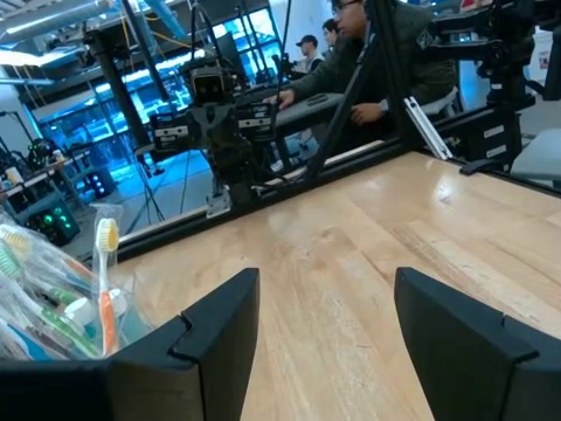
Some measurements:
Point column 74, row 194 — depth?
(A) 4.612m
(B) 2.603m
(A) 4.612m
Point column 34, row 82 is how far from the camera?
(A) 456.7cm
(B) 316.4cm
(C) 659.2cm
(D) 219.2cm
(A) 456.7cm
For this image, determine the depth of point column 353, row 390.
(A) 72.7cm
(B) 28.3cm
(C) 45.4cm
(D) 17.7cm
(B) 28.3cm
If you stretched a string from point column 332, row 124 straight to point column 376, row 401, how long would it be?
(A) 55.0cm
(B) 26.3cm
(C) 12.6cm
(A) 55.0cm
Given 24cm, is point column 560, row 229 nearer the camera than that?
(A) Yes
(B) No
(B) No
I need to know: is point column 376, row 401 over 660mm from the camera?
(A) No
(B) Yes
(A) No
